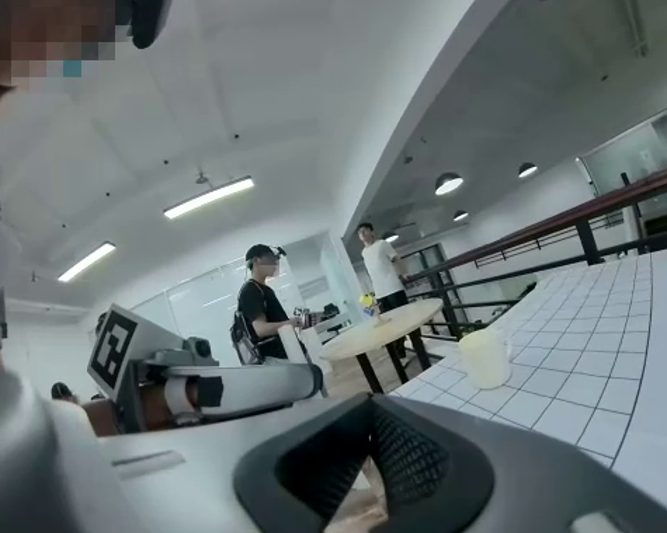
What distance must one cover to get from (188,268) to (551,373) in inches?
171.06

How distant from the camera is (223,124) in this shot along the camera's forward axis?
99.05 inches

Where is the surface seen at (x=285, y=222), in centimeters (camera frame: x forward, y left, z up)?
(384.1, 86.1, 79.6)

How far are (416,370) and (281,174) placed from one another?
3696 mm

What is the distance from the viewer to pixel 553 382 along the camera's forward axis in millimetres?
191

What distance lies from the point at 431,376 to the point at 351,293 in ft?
11.075

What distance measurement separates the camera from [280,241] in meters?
3.732

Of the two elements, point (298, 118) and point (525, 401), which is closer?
point (525, 401)

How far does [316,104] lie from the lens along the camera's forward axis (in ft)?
8.854

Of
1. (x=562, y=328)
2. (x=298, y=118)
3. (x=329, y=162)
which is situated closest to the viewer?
(x=562, y=328)

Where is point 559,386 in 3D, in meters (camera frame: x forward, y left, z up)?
(0.176, -0.334, -0.174)

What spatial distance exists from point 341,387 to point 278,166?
357.0 centimetres

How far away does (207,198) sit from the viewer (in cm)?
249.2

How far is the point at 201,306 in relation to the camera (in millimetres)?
3377

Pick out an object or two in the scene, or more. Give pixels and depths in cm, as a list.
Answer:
- cup (485, 355): 27.9 cm

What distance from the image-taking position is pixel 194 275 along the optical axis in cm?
343.6

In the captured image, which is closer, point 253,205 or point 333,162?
point 333,162

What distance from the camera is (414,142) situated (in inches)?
133.31
